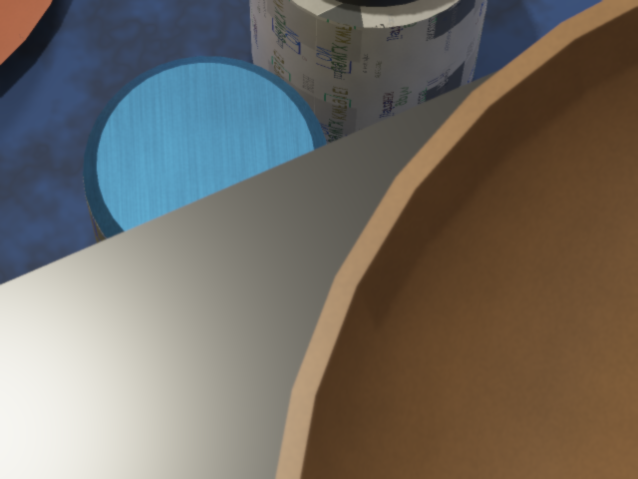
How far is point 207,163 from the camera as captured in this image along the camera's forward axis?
0.555 m

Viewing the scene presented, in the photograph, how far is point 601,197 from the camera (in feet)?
0.985

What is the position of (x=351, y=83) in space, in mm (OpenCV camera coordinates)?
(10, -48, 638)

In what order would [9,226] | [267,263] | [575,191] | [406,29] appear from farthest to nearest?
[9,226] > [406,29] > [267,263] > [575,191]

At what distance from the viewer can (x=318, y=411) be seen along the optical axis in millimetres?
264

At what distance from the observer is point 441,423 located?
0.290 metres

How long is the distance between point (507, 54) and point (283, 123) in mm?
164

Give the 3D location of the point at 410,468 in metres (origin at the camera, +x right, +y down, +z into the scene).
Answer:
(0.012, 0.031, 0.285)

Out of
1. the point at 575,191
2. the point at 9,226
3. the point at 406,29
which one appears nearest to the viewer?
the point at 575,191

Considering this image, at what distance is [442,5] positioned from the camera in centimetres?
60.4

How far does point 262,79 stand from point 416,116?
23.7 centimetres

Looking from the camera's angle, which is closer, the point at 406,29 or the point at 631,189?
the point at 631,189

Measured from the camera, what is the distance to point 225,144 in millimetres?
557

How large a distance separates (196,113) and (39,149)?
142 millimetres

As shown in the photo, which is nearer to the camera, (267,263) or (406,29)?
(267,263)

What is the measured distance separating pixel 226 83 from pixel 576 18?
288 millimetres

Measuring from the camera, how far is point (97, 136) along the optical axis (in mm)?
559

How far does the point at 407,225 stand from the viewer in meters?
0.275

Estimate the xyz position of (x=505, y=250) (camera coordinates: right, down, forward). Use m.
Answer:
(0.026, 0.002, 0.294)

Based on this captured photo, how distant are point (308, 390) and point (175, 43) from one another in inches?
17.75

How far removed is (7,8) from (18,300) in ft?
1.270

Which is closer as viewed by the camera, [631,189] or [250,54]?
[631,189]

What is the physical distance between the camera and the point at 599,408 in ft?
1.000
